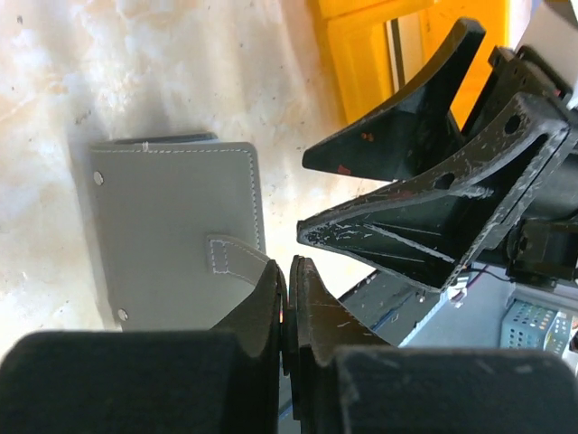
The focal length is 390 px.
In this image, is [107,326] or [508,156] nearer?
[508,156]

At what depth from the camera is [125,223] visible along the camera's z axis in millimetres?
194

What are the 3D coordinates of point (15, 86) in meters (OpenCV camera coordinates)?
(-0.117, -0.056, 0.166)

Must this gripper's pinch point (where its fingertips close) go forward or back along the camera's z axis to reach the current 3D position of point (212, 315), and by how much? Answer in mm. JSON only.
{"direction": "forward", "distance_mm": 40}

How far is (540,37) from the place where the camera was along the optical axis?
0.17 m

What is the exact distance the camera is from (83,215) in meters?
0.20

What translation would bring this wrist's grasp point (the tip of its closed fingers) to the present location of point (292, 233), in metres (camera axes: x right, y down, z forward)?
(0.001, -0.006, 0.158)

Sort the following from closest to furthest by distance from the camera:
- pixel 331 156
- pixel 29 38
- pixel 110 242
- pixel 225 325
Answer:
pixel 225 325 < pixel 29 38 < pixel 110 242 < pixel 331 156

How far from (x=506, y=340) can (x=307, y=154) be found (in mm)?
763

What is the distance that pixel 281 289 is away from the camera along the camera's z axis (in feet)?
0.37

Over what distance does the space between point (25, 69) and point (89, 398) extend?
7.28 inches

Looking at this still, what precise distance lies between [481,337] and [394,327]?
1.243ft

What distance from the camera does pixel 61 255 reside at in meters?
0.19

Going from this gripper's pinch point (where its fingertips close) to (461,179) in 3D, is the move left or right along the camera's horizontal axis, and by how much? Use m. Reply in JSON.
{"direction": "right", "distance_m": 0.068}

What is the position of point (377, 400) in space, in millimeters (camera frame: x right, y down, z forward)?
(7, 15, 31)

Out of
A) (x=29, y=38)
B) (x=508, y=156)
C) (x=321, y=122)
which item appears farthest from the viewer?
(x=321, y=122)

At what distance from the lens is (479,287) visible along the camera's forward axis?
2.159ft

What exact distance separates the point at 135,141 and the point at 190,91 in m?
0.04

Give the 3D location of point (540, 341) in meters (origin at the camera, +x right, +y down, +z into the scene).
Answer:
(0.494, 0.244, 0.753)

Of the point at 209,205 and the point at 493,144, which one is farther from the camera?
the point at 209,205

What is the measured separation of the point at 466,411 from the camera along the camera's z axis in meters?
0.03

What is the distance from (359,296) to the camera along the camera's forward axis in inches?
15.49

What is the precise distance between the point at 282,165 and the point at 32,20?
0.17 m

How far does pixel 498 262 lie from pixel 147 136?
465mm

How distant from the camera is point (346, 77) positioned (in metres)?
0.28

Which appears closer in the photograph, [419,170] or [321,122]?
[419,170]

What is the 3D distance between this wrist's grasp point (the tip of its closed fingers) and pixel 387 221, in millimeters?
63
